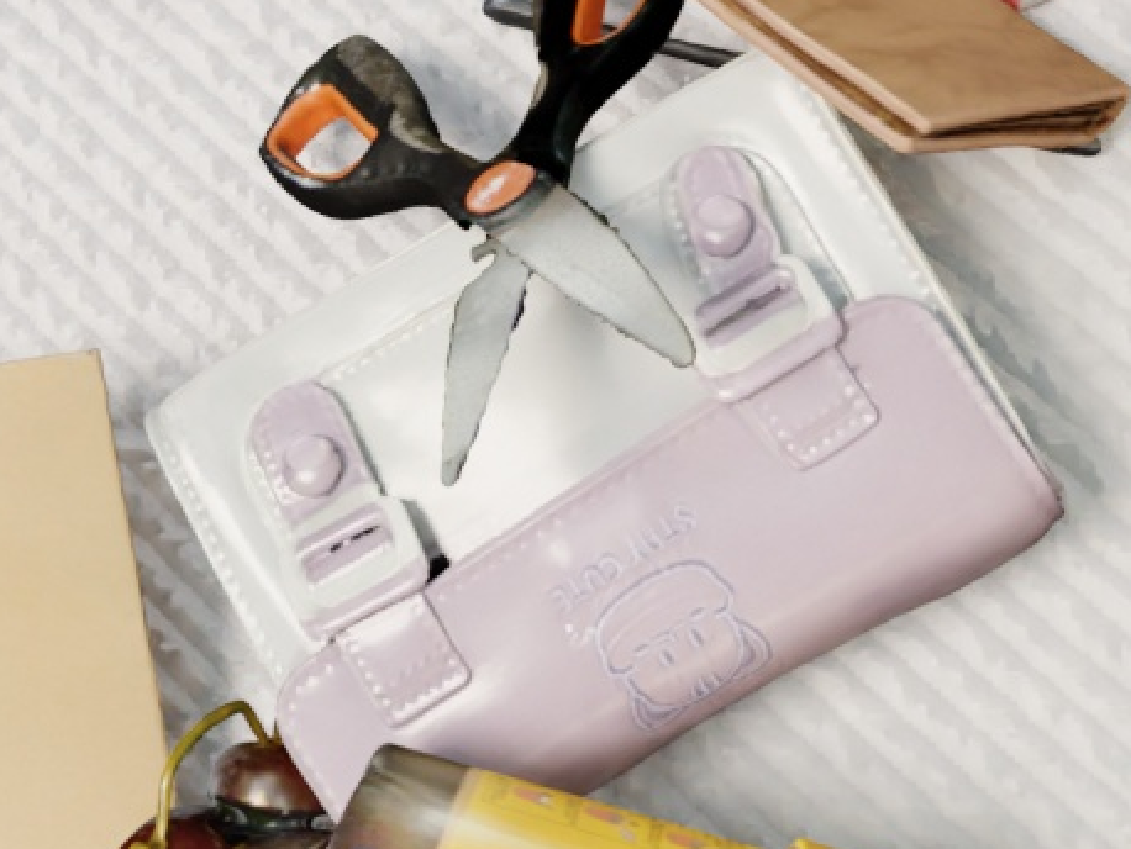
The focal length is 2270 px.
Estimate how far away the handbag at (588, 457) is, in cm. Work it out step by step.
Endpoints: (257, 659), (936, 271)
Actual size: about 20.3 cm
Size in pixels = sqrt((936 - 257)^2 + (659 - 271)^2) = 782 px
Depth = focal length * actual size / size in pixels = 2270 * 20.3 / 782 = 58.9 cm
